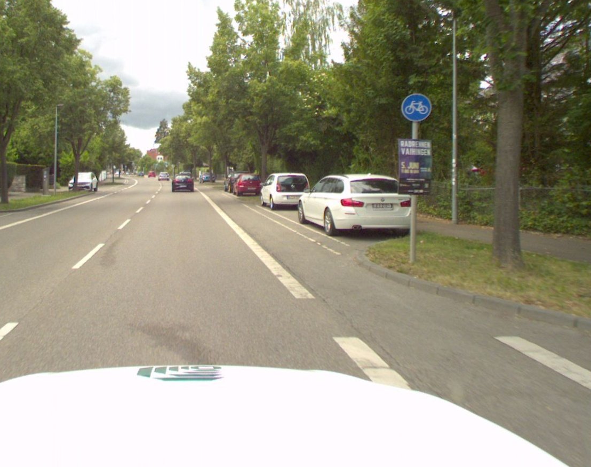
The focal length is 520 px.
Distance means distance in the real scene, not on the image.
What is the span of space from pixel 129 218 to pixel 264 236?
21.1 feet

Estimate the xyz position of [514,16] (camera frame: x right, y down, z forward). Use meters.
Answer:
(2.67, -2.73, 7.11)

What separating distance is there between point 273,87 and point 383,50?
8318 mm

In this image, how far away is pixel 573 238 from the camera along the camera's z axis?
39.6 ft

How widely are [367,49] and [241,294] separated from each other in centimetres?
1292

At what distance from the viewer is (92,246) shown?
1015 centimetres

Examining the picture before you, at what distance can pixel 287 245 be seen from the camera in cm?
1107

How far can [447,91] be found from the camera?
16311mm

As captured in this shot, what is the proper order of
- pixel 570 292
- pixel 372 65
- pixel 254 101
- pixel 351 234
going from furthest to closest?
pixel 254 101 → pixel 372 65 → pixel 351 234 → pixel 570 292

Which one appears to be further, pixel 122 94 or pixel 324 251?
pixel 122 94

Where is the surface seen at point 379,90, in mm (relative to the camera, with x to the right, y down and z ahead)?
(2586, -4646, 17710)

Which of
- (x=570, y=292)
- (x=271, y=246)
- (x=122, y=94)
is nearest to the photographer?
(x=570, y=292)

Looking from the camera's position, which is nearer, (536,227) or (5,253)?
(5,253)

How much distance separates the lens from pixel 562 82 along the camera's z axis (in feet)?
46.2

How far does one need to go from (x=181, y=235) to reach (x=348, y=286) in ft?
20.5

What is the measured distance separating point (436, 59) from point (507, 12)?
28.7ft

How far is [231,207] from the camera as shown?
22386 mm

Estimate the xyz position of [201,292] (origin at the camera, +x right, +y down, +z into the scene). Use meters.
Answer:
(-1.26, 0.75, 6.72)

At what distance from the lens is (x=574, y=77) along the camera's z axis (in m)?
13.8

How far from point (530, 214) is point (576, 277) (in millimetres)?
5979

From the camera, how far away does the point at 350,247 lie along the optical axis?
1088cm

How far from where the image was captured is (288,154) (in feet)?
107

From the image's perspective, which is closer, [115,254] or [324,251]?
[115,254]
